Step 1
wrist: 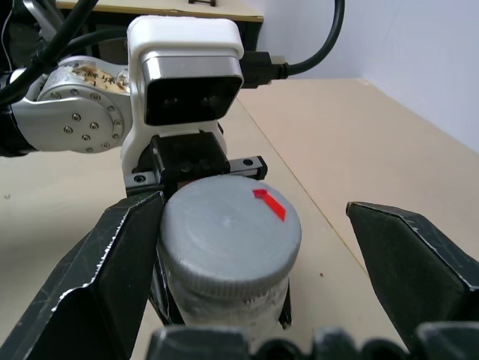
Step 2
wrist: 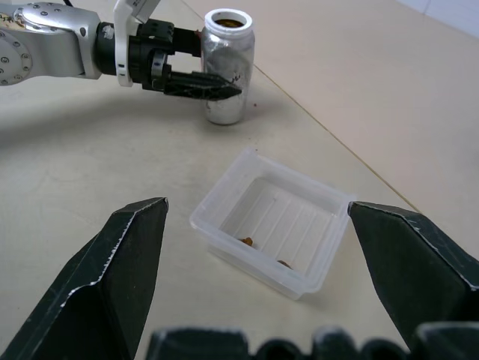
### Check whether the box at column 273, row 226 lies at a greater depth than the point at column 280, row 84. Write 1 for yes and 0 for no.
0

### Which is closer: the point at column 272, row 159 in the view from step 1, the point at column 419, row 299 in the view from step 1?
point at column 419, row 299 in the view from step 1

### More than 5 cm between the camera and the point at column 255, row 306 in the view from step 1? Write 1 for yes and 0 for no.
1

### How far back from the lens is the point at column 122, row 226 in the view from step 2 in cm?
7.1

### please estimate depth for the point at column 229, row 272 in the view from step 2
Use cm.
22.3

